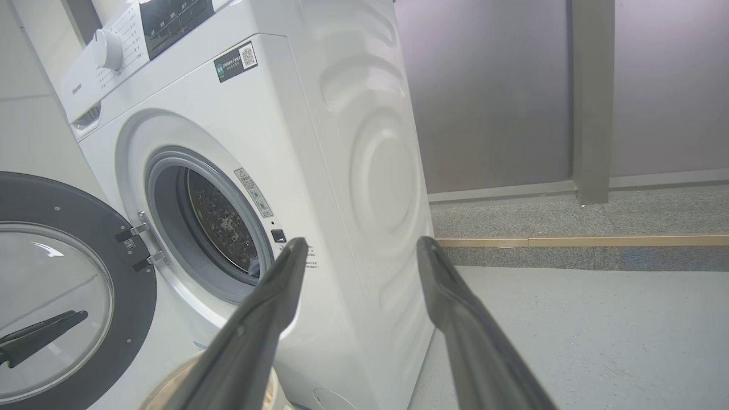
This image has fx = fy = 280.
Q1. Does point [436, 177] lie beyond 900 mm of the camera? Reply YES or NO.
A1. YES.

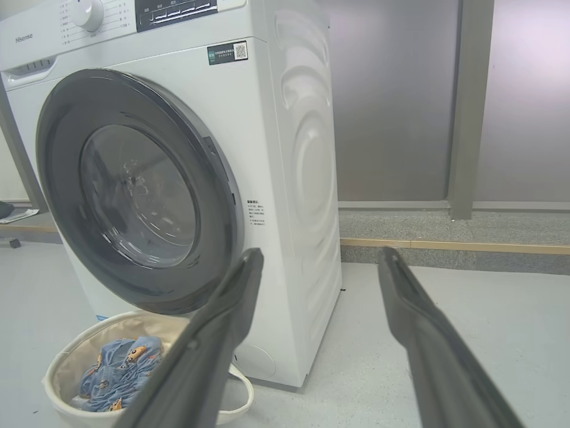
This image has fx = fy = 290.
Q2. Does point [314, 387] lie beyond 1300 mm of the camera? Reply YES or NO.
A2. NO.

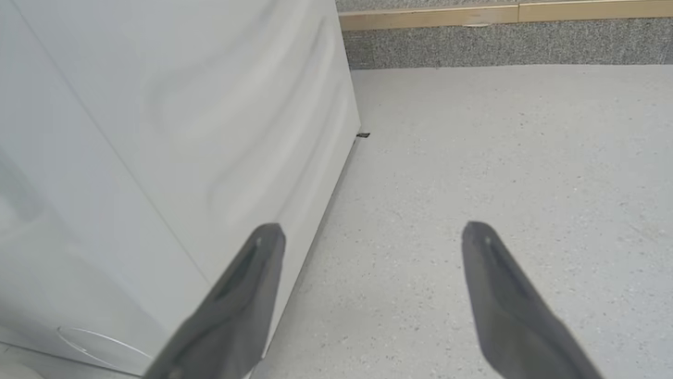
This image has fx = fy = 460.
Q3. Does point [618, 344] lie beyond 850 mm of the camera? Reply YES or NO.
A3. NO.

